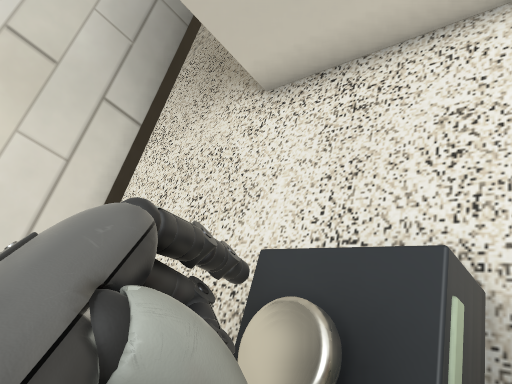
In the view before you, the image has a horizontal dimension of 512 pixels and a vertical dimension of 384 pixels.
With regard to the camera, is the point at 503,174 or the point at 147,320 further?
the point at 503,174

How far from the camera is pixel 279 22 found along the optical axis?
1.205ft

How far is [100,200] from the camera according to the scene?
0.559m

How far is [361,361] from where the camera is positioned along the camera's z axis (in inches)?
6.84

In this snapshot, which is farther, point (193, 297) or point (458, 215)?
point (458, 215)

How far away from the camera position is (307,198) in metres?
0.332

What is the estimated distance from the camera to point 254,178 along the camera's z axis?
15.39 inches

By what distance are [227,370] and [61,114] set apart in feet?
1.757

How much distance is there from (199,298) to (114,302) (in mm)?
71

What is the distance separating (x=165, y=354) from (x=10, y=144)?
1.653 ft

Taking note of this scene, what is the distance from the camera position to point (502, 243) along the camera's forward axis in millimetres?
220

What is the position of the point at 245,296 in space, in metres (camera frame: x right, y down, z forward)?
(-0.008, 0.083, 0.321)

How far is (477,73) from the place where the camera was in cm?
28.7

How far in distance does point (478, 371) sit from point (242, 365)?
4.34 inches

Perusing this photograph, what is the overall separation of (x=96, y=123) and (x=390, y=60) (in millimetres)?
405

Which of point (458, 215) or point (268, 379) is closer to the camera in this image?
point (268, 379)

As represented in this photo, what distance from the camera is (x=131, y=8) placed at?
0.633m

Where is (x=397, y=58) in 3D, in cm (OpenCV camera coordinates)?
(12.2, -11.5, 34.7)

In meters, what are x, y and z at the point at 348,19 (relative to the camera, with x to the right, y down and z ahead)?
(0.079, -0.148, 0.346)

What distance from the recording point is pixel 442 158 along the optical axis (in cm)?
27.0

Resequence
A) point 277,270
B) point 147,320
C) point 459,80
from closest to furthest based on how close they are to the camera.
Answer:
1. point 147,320
2. point 277,270
3. point 459,80

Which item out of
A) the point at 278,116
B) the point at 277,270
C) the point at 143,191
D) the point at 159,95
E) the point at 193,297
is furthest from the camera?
the point at 159,95
